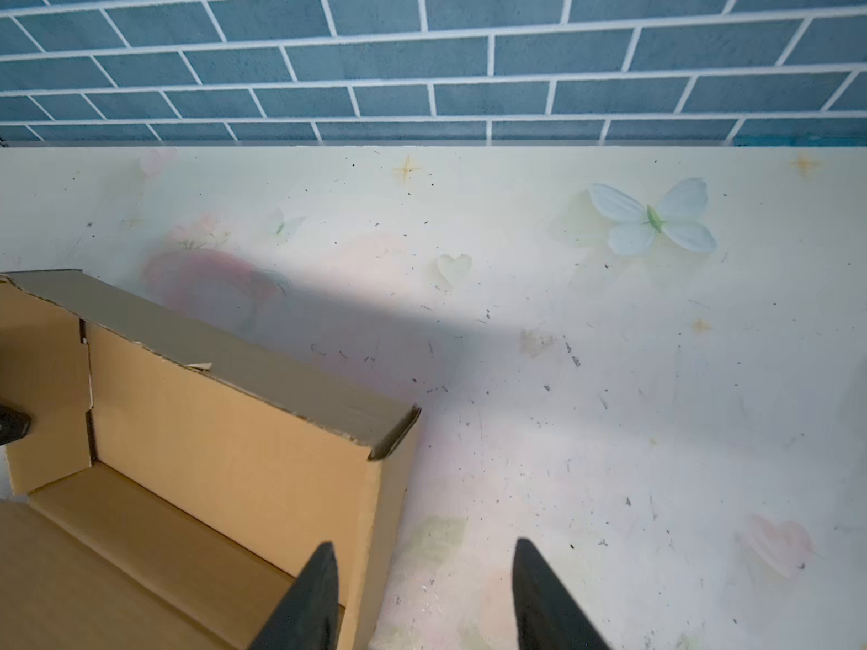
Q1. Which way along the image's horizontal axis does the box at (x=197, y=458) need to go to meet the pink heart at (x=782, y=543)? Choose left or right.
(A) left (B) right
A1. B

Q2. If the gripper were moved 6 cm forward, would its fingertips pass beyond the box at (x=197, y=458)?
(A) Yes (B) No
A2. B

